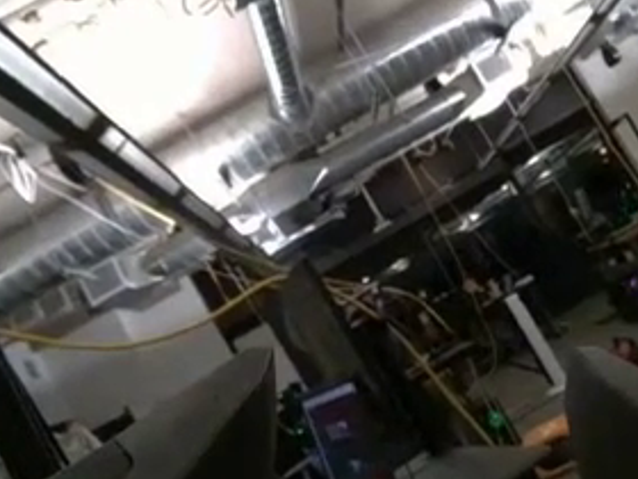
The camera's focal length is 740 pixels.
1. need distance point (7, 80) to point (424, 258)
Use meters.
4.32m
2. need distance point (231, 450) to point (541, 197)
Use meters.
5.99m
3. need distance point (495, 313) to point (208, 140)
Use meters.
2.59m
4. Give me the depth of point (541, 197). Use meters.
5.79m
